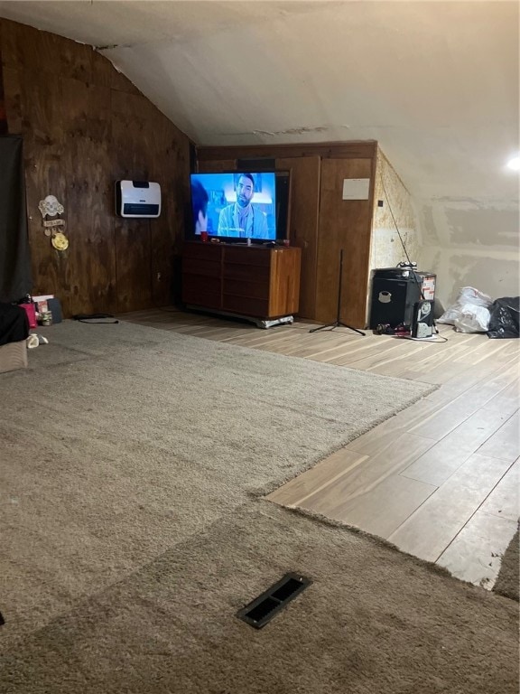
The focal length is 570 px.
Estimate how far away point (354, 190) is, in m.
5.770
